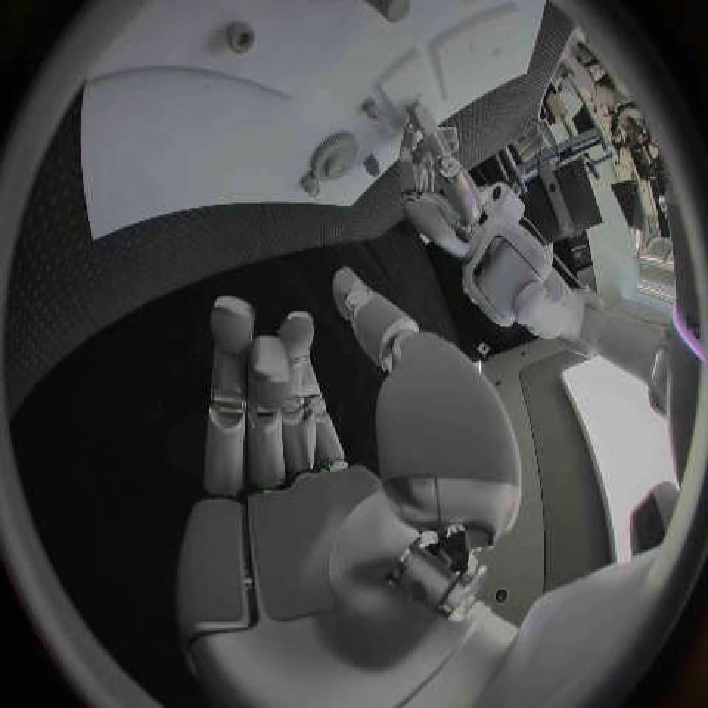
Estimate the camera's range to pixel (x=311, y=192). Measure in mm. Estimated at 211 millimeters.
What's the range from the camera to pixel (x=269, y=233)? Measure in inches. Looks like 10.9 inches.
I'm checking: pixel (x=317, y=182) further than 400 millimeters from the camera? no
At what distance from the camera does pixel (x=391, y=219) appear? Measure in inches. 24.1 inches, roughly.
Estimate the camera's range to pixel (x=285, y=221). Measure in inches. Estimated at 11.0 inches.
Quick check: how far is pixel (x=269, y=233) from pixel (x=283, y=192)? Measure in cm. About 8.3 centimeters apart.
